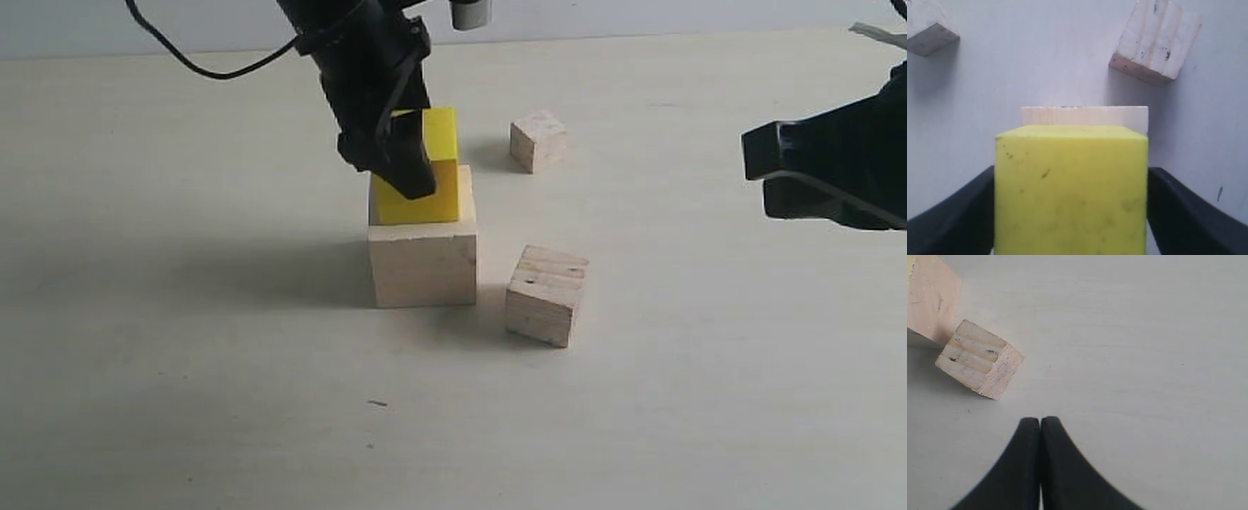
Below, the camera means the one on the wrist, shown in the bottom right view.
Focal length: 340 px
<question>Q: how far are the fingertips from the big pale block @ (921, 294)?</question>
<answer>roughly 22.9 cm</answer>
